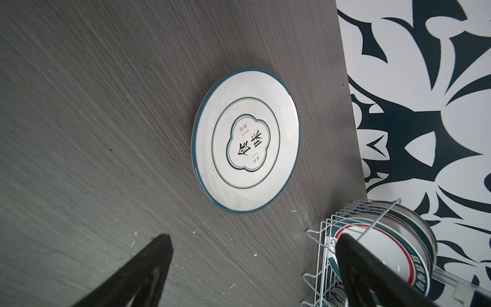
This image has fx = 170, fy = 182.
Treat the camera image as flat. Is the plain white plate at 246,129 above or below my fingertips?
above
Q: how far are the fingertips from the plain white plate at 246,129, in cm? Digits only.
17.3
